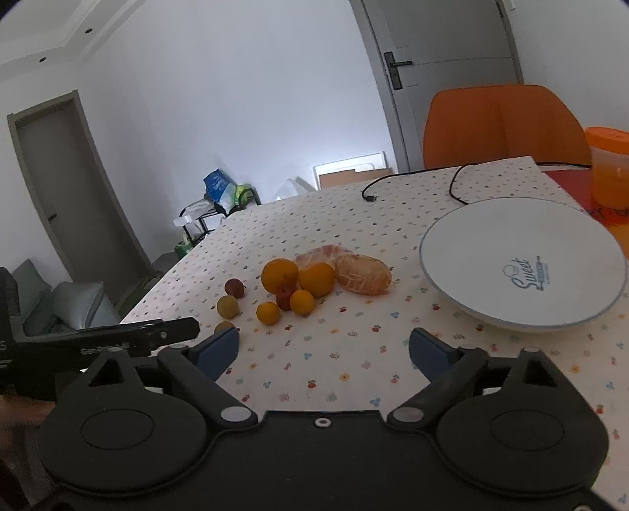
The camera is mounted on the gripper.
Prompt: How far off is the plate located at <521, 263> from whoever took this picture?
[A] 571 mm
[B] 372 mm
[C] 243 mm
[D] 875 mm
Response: C

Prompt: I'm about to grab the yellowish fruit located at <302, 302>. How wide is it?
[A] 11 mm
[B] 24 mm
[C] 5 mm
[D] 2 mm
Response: B

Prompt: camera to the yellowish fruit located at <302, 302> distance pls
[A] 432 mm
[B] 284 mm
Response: B

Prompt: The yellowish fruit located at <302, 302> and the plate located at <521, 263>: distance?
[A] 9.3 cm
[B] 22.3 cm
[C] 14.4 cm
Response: B

